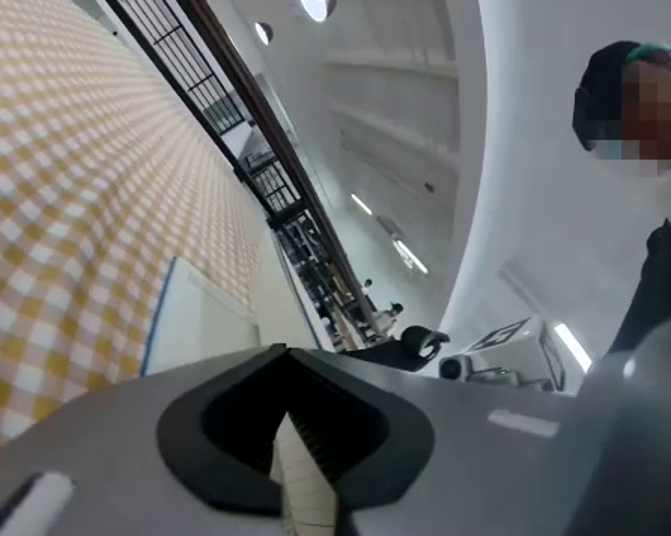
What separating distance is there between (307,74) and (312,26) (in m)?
1.472

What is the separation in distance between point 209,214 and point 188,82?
719.7cm

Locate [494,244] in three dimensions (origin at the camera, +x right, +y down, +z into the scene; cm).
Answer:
(233.3, -27.7, 310.3)

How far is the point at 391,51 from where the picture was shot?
3078 millimetres

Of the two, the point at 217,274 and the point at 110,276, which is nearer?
the point at 110,276

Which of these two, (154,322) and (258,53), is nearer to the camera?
(154,322)

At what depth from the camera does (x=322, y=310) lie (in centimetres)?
145.2

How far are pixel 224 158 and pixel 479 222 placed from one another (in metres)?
2.419

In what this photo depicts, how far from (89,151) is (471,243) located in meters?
2.949

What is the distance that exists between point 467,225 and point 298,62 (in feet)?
20.984

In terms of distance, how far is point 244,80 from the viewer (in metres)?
0.592

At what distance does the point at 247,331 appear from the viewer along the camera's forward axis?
0.861 ft

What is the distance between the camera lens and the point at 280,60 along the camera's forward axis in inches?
182.52

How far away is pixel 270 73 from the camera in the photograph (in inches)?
190.85

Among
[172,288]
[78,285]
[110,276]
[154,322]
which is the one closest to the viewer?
[78,285]

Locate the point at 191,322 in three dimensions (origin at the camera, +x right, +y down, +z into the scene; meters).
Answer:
(-0.122, 0.052, 0.172)

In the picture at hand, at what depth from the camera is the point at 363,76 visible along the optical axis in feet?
13.727

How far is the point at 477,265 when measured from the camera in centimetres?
329.2

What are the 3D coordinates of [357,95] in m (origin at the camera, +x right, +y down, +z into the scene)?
(0.754, -4.386, 4.925)

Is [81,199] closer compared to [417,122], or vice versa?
[81,199]

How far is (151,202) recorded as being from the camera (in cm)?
18.6

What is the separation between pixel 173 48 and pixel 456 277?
8.020 metres

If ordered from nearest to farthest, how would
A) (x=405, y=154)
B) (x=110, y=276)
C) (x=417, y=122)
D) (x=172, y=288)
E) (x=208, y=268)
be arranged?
(x=110, y=276), (x=172, y=288), (x=208, y=268), (x=417, y=122), (x=405, y=154)
